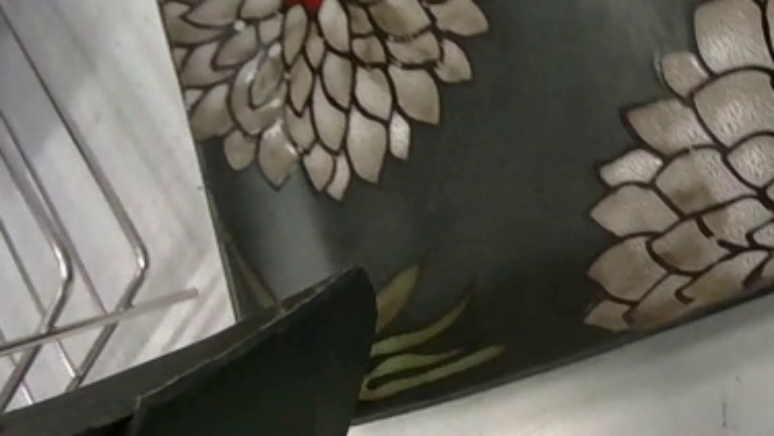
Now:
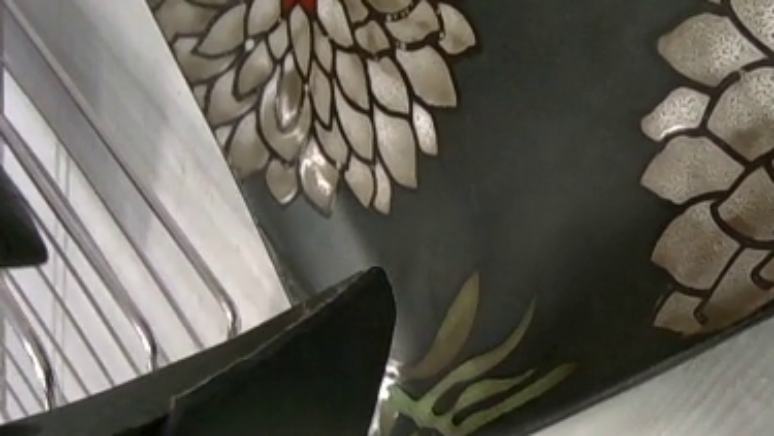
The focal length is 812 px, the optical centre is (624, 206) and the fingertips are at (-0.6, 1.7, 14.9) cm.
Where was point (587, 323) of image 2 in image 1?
[519, 316]
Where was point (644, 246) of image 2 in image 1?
[583, 263]
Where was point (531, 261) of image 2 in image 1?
[474, 260]
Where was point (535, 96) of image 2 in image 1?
[513, 131]
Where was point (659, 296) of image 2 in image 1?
[591, 301]
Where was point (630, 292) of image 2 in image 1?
[564, 296]
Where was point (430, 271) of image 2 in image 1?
[370, 256]
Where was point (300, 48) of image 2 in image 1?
[291, 40]
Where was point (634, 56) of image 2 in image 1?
[607, 119]
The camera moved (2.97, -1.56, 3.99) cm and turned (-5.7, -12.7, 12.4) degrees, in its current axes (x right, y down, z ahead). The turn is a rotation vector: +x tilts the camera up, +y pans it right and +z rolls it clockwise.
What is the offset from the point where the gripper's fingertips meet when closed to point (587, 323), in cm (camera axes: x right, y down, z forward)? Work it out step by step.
Same point in image 1: (519, 316)
Lens distortion: small
Corrected for the turn = (519, 316) rotated by (5.7, 12.7, -12.4) degrees = (716, 235)
Parallax in x = 716 - 587 = 129 px
Pixels from centre = 716 - 624 = 92 px
Depth = (focal length * move right - pixels from centre * move ahead) / parallax = (812 * 2.97 - 92 * 3.99) / 129 = (2411.64 - 367.08) / 129 = 2044.56 / 129 = 15.8 cm
Right of the camera = (x - centre x) * depth / focal length = (587 - 624) * 15.8 / 812 = -0.7 cm
Down from the camera = (y - centre y) * depth / focal length = (323 - 206) * 15.8 / 812 = 2.3 cm
Offset = (right, down, depth) - fingertips = (-0.7, 2.3, 15.8) - (-0.6, 1.7, 14.9) = (-0.1, 0.6, 0.9) cm
Would closing now pinch that exact spot? maybe
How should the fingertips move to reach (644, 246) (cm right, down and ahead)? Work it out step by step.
Same point in image 1: (583, 263)
Lens distortion: small
Corrected for the turn = (583, 263) rotated by (5.7, 12.7, -12.4) degrees = (768, 171)
Parallax in x = 768 - 644 = 124 px
Pixels from centre = 768 - 624 = 144 px
Depth = (focal length * move right - pixels from centre * move ahead) / parallax = (812 * 2.97 - 144 * 3.99) / 124 = (2411.64 - 574.56) / 124 = 1837.08 / 124 = 14.8 cm
Right of the camera = (x - centre x) * depth / focal length = (644 - 624) * 14.8 / 812 = 0.4 cm
Down from the camera = (y - centre y) * depth / focal length = (246 - 206) * 14.8 / 812 = 0.7 cm
Offset = (right, down, depth) - fingertips = (0.4, 0.7, 14.8) - (-0.6, 1.7, 14.9) = (1.0, -1.0, -0.1) cm
Would closing now pinch that exact spot? maybe
